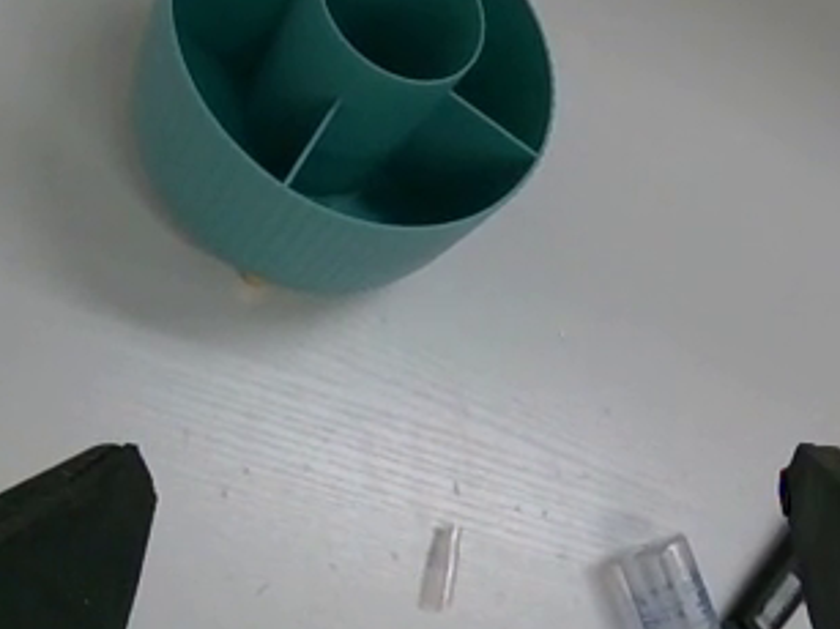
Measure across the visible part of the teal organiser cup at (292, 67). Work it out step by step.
True size ≈ 14.6 cm
Edge pixels: (152, 21), (539, 150)
Size in the image = √((539 - 152)² + (150 - 21)²) = 408 px
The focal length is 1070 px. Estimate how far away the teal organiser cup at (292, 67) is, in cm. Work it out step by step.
Distance from the camera = focal length × true size / size in the image = 1070 × 14.6 / 408 = 38.3 cm
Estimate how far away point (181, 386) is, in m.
0.408
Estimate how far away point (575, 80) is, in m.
0.551
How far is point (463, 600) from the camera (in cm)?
43.9
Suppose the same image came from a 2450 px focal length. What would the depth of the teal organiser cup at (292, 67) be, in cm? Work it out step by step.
Distance from the camera = focal length × true size / size in the image = 2450 × 14.6 / 408 = 87.7 cm
